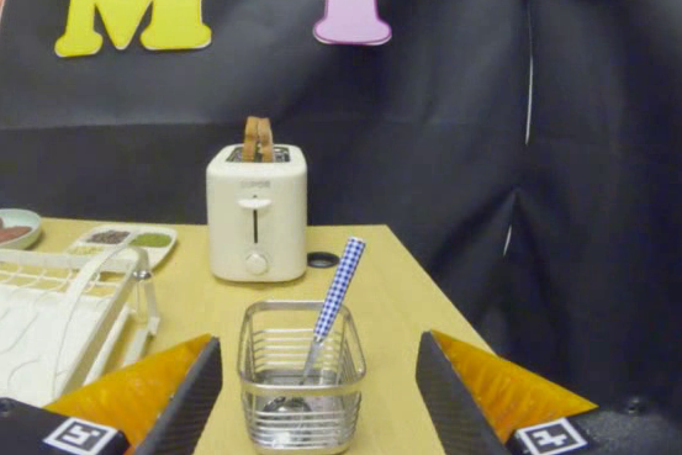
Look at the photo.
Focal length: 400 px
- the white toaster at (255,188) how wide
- Best guess: 0.118 metres.
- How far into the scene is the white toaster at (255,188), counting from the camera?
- It's 0.451 metres away.
